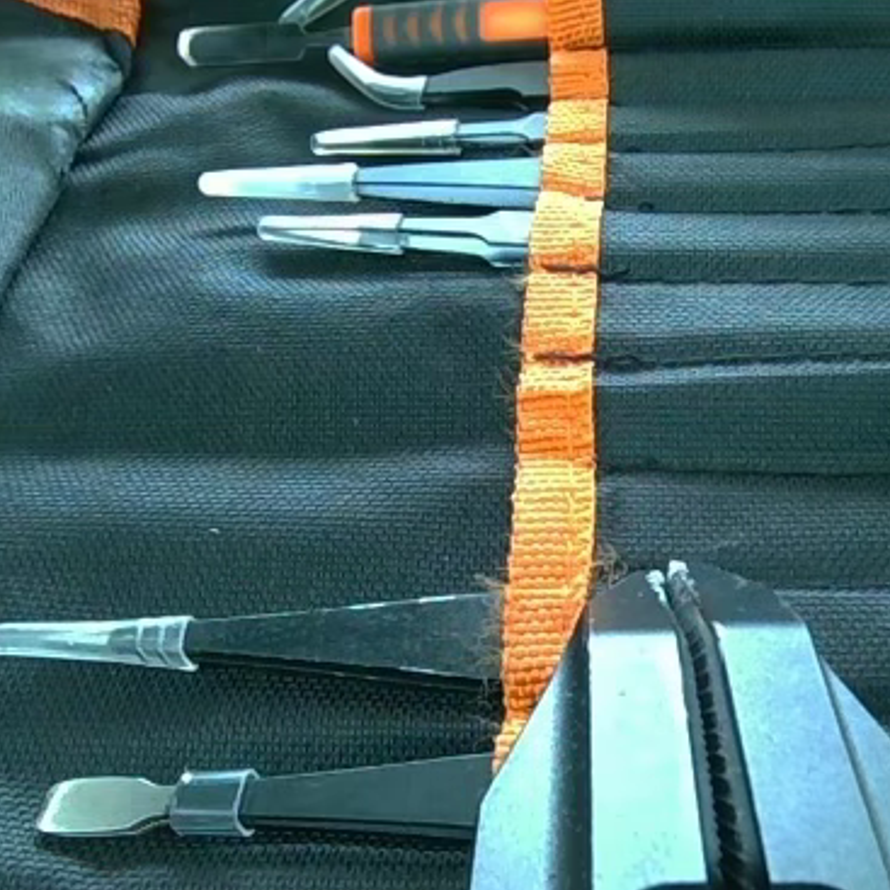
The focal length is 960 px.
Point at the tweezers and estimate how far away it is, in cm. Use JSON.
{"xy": [505, 183], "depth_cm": 14.8}
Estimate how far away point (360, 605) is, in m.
0.112
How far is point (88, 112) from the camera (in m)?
0.165
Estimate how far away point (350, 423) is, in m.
0.125
